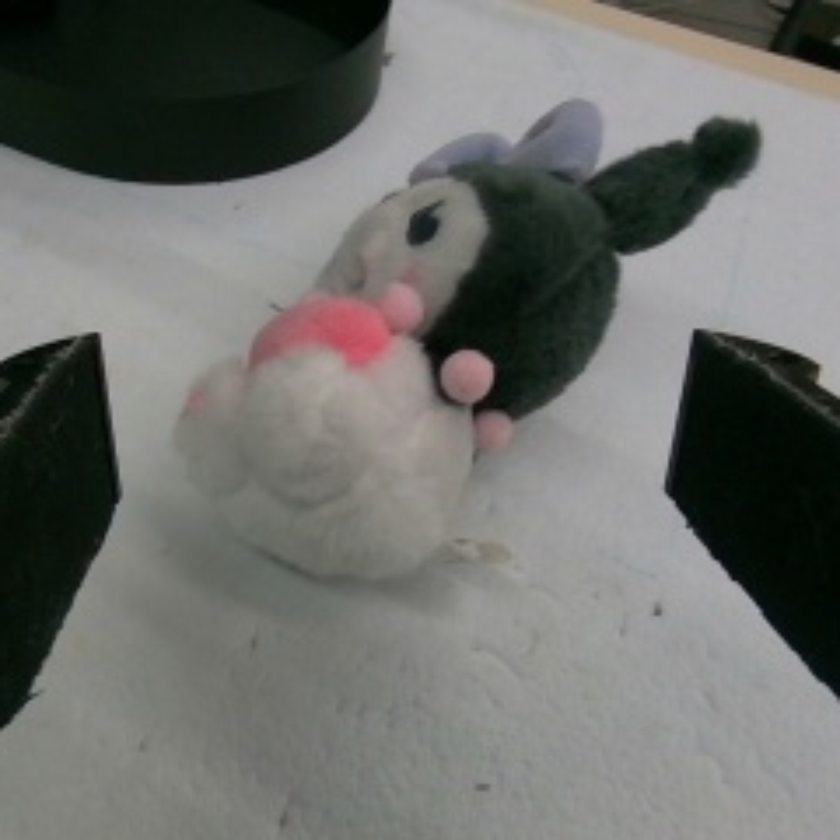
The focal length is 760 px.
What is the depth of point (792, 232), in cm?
25.0
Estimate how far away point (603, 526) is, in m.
0.177
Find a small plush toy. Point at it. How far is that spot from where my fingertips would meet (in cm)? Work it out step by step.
Where the fingertips would meet: pixel (391, 463), depth ≈ 11.2 cm
Small plush toy: pixel (320, 432), depth ≈ 12.8 cm
Ahead = object depth - fingertip depth = 12.8 - 11.2 = 1.6 cm
Right of the fingertips ≈ -1.1 cm
Down from the fingertips ≈ -0.4 cm
Distance = √(ahead² + right² + down²) = √(1.6² + (-1.1)² + (-0.4)²) = 2.0 cm
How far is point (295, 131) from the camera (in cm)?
24.3
